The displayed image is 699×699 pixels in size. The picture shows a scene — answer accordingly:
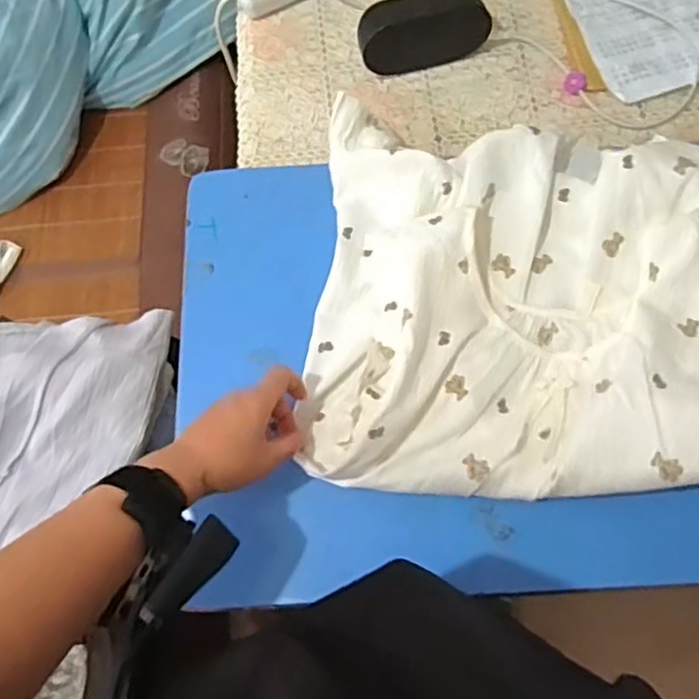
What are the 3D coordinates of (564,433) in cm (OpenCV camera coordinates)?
(17.1, 6.4, 53.8)

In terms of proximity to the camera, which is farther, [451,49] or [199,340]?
[451,49]

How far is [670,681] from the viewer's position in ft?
3.997

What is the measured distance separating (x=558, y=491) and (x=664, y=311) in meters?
0.189

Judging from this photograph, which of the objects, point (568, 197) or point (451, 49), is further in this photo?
point (451, 49)

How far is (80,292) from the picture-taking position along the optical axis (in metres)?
1.027

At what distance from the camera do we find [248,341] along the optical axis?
629mm

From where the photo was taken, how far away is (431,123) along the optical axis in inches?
27.16

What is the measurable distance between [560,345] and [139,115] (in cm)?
83.7

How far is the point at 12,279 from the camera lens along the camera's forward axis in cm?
103.8

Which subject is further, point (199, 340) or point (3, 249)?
point (3, 249)

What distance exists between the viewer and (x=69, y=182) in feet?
3.542

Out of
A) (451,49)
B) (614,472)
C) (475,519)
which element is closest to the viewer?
(614,472)

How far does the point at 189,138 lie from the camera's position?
1.091m

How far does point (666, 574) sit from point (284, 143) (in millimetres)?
530

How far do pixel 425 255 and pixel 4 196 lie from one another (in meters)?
0.784

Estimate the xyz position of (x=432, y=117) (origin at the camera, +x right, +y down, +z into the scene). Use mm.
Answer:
(88, -249, 692)

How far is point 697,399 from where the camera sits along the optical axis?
50.4 cm

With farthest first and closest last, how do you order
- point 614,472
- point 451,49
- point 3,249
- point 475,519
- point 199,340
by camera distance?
point 3,249, point 451,49, point 199,340, point 475,519, point 614,472

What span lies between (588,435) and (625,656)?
913mm

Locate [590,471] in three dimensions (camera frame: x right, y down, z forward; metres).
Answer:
(0.183, 0.090, 0.515)

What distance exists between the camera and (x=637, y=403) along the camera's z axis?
1.684 ft

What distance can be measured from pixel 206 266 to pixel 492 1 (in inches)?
17.53
